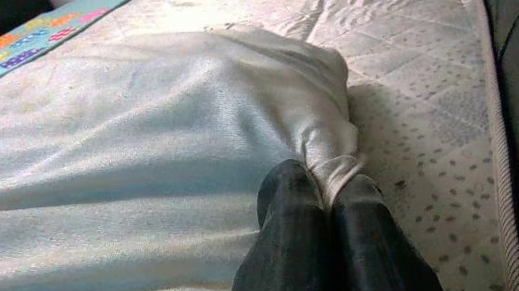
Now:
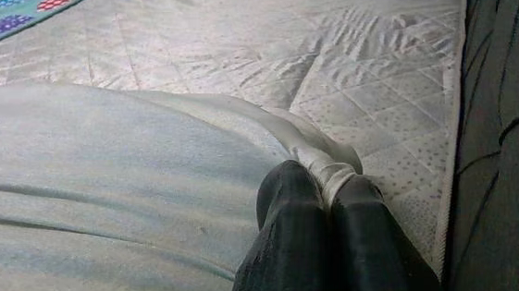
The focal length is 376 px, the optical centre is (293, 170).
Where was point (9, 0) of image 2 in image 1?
[24, 41]
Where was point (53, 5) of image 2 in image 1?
[62, 35]
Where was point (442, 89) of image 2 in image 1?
[461, 4]
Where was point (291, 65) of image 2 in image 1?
[296, 23]
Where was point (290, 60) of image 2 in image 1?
[293, 20]
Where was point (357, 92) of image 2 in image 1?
[368, 27]
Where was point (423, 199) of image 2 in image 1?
[464, 91]
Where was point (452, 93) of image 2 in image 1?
[474, 4]
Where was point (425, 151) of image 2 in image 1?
[455, 52]
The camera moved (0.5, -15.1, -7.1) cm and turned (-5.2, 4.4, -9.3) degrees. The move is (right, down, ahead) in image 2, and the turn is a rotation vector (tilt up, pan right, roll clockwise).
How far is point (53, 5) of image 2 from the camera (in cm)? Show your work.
In image 1: (62, 35)
Lens distortion: small
With the camera's turn undone = (62, 35) rotated by (5.2, -4.4, 9.3) degrees = (40, -55)
Shift in y = -55 - 5 = -60 px
Pixels from centre = -55 - 170 = -225 px
Depth = (focal length * move down - pixels from centre * move ahead) / shift = (376 * (-15.1) - (-225) * (-7.1)) / (-60) = (-5677.6 - 1597.5) / (-60) = -7275.1 / (-60) = 121.3 cm
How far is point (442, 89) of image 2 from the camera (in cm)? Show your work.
In image 1: (461, 4)
Lens distortion: small
With the camera's turn undone = (461, 4) rotated by (5.2, -4.4, 9.3) degrees = (461, -4)
Shift in y = -4 - 89 = -93 px
Pixels from centre = -4 - 170 = -174 px
Depth = (focal length * move down - pixels from centre * move ahead) / shift = (376 * (-15.1) - (-174) * (-7.1)) / (-93) = (-5677.6 - 1235.4) / (-93) = -6913 / (-93) = 74.3 cm
